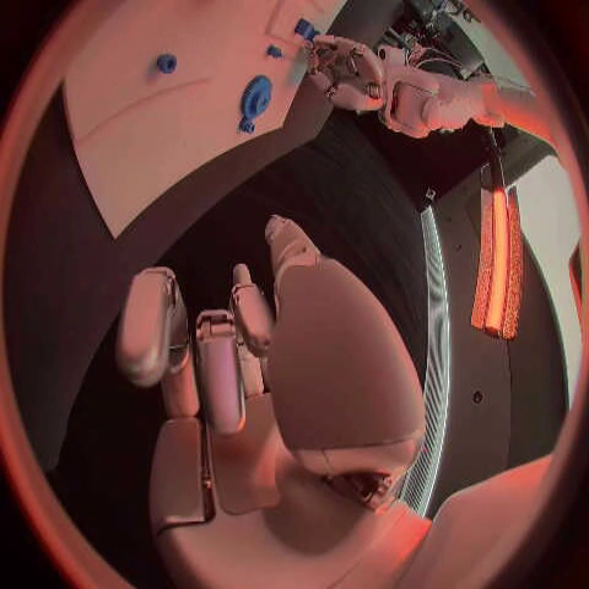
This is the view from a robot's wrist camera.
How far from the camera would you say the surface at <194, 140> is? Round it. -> Maybe 16 cm.
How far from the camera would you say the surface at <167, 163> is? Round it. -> Maybe 14 cm.
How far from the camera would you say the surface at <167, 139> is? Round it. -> Maybe 12 cm.
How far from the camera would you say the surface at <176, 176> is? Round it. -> Maybe 17 cm.
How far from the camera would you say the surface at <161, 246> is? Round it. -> Maybe 23 cm.
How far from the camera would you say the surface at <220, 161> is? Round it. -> Maybe 24 cm.
